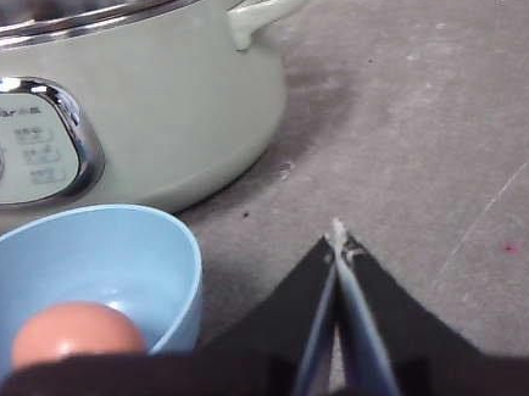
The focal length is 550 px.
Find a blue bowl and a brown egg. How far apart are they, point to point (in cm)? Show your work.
Blue bowl: pixel (129, 258), depth ~ 28.2 cm
Brown egg: pixel (76, 327), depth ~ 23.4 cm
Difference across the image ~ 1.9 cm
Depth difference = 28.2 - 23.4 = 4.8 cm
Distance = sqrt(difference across the image**2 + depth difference**2) = sqrt(1.9**2 + 4.8**2) = 5.2 cm
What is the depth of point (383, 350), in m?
0.080
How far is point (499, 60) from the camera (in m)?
0.506
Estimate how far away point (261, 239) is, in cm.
33.1
